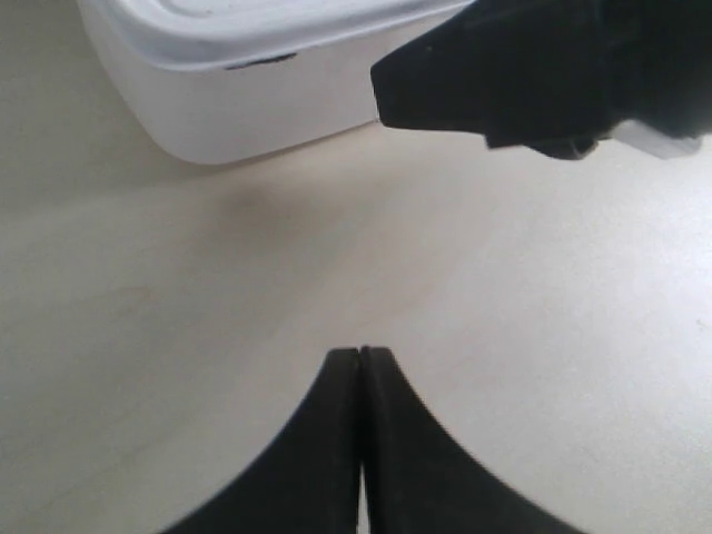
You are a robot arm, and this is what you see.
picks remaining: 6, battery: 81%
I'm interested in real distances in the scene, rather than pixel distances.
1. Measure point (213, 465) to point (521, 159), straight line. Answer in a sentence.
I get 17 centimeters.
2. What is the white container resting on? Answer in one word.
table
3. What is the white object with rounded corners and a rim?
a plastic container
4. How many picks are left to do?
There are 6 picks left to do.
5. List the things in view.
white container, black gripper fingers, pale tabletop
6. Distance between the container at (246, 95) and point (386, 46) please
Answer in a sentence.
My estimate is 5 centimeters.
